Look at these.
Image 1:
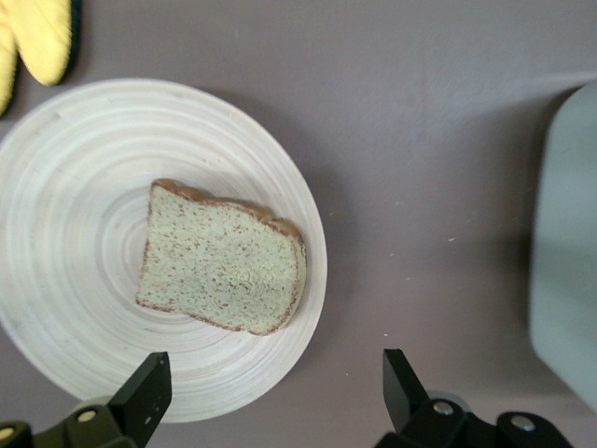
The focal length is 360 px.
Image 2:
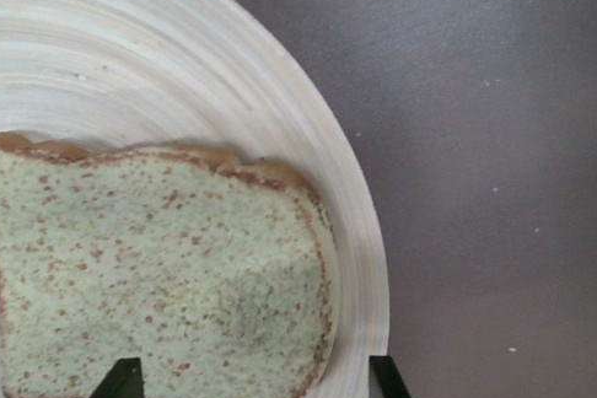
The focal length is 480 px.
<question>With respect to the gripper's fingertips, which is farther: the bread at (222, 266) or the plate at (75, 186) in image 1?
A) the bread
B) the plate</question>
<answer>B</answer>
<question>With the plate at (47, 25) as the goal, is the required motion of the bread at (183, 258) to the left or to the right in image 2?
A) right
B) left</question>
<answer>B</answer>
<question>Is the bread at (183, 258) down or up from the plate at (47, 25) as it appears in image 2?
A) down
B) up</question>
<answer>A</answer>
